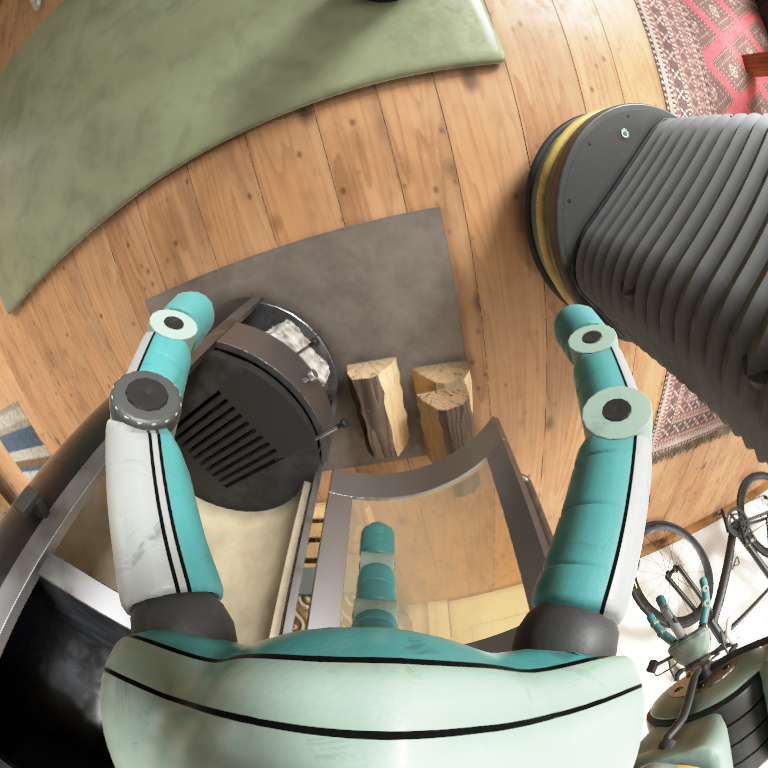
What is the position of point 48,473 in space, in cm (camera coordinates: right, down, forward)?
(-42.1, 11.2, 27.7)

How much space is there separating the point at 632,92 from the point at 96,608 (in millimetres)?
1415

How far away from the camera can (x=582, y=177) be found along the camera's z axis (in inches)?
18.98

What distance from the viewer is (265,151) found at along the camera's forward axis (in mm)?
673

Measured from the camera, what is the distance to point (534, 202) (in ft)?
2.07

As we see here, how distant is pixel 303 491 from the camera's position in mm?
709

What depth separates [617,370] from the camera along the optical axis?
7.6 cm

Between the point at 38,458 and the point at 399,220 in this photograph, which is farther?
the point at 38,458

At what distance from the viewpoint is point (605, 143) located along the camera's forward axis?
0.44 metres

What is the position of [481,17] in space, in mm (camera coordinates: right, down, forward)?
(228, -857, 454)

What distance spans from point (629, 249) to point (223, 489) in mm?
969

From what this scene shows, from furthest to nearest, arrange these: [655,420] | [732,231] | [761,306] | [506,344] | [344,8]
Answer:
[655,420]
[506,344]
[344,8]
[732,231]
[761,306]

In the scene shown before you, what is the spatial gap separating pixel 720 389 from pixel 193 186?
1.12 m

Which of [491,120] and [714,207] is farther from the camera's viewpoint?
[491,120]

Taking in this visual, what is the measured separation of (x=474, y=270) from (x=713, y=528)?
94.79 inches

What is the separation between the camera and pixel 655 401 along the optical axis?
1023 millimetres

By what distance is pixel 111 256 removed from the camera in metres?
0.78

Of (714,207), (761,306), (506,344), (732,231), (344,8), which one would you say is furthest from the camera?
(506,344)

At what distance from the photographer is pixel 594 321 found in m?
0.10

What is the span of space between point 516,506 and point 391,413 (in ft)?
1.73

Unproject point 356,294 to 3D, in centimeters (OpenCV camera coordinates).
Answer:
(-7.0, -22.9, 86.2)

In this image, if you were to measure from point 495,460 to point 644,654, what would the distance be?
1798mm

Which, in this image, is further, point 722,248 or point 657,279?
point 657,279
